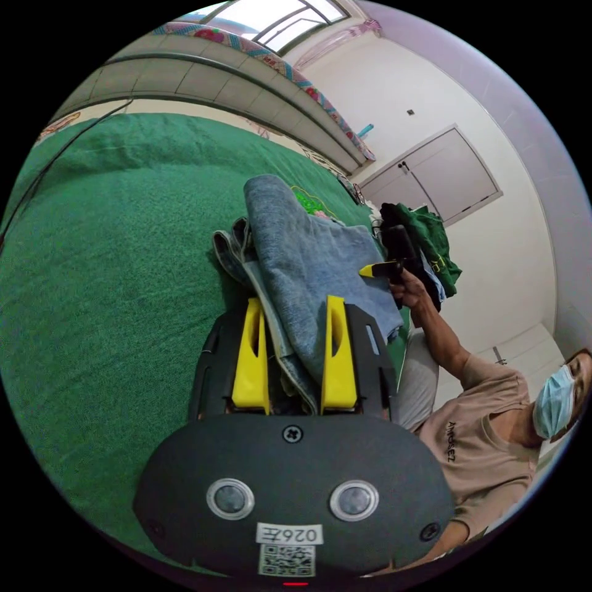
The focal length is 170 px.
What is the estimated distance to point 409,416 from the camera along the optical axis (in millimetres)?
504

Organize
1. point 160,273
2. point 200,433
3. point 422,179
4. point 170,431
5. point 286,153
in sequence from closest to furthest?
point 200,433 < point 170,431 < point 160,273 < point 286,153 < point 422,179

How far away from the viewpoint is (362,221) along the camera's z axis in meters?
0.81

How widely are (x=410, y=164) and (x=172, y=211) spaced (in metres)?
3.54

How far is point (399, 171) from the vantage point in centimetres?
218.5

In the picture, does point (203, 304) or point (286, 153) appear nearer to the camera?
point (203, 304)

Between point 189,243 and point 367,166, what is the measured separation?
3.48m

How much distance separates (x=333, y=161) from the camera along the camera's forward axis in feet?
6.49

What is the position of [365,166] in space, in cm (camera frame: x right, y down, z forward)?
(118.5, -240.1, 240.4)

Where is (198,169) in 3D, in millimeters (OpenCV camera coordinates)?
(-194, -257, 246)

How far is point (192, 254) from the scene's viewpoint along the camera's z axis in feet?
0.62

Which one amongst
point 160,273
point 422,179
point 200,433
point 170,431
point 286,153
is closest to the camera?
point 200,433

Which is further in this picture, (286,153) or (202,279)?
(286,153)

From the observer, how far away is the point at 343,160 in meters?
2.05

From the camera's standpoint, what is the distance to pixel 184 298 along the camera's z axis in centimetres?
16.6

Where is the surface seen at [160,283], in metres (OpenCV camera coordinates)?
(-0.150, -0.020, 0.152)

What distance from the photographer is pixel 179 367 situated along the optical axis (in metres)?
0.14

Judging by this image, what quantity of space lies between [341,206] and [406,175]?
2.81 meters

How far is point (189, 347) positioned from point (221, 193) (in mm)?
268

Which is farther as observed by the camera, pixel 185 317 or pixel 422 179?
pixel 422 179

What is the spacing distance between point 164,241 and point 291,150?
72.1 centimetres

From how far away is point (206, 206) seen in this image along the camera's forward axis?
23.1 cm

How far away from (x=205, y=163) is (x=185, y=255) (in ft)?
0.82
